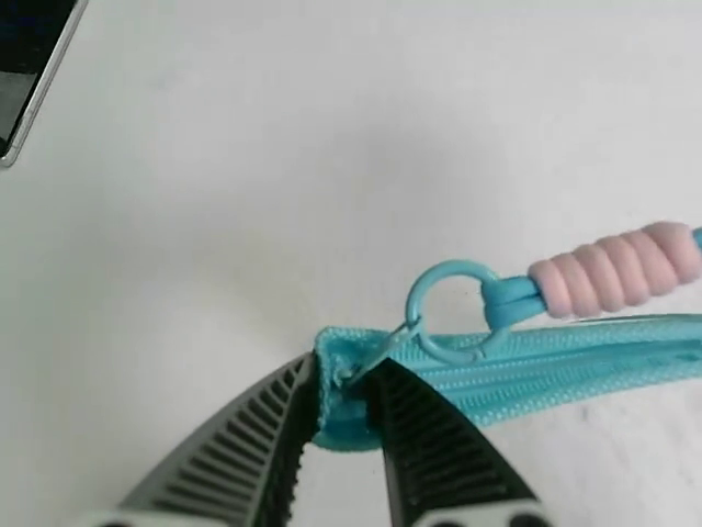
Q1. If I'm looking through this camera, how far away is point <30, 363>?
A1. 0.298 metres

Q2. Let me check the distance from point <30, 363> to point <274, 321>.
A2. 0.149 metres

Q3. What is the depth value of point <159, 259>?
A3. 0.293 metres

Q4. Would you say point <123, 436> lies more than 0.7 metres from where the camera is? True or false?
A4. False

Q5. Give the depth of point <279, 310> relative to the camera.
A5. 0.292 metres

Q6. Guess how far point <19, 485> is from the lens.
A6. 0.301 metres

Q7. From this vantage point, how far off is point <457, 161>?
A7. 0.284 metres

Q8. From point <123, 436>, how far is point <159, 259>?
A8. 0.107 metres

